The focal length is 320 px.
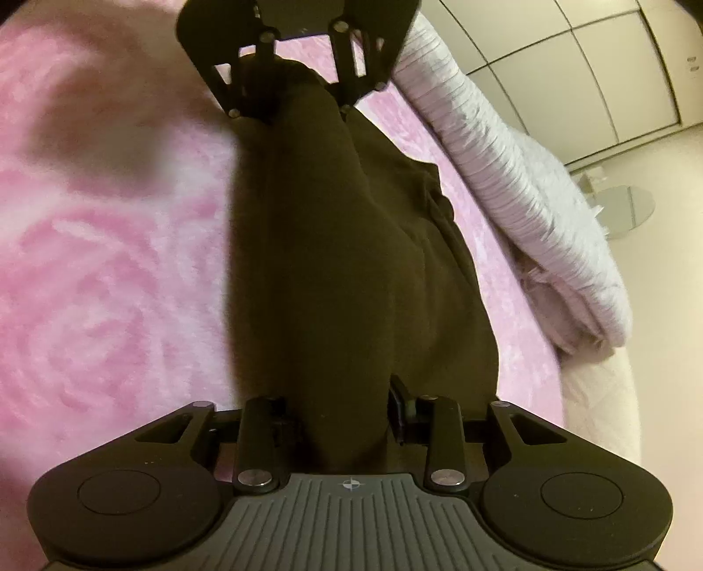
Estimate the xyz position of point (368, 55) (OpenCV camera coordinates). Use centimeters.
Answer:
(1.7, -15.8, 16.6)

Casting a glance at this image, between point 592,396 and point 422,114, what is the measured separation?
35.16 inches

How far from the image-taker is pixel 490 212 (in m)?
0.577

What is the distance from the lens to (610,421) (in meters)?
0.655

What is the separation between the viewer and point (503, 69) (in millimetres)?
1325

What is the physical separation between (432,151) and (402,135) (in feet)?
0.304

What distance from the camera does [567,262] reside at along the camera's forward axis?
0.577m

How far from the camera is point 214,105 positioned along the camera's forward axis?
0.181 meters

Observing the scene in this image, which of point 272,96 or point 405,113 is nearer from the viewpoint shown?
point 272,96

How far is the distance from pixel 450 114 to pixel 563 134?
5.379 feet

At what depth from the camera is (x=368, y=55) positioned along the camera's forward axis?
16.6 centimetres

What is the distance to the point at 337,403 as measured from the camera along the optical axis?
4.13 inches

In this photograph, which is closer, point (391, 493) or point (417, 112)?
point (391, 493)

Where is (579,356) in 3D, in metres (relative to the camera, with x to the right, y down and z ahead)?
(0.759, 0.172, 0.842)

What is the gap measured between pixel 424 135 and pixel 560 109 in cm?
165.1

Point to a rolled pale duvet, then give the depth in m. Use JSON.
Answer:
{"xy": [527, 211], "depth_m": 0.540}

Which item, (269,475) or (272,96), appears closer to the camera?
(269,475)

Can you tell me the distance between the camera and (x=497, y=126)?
523mm
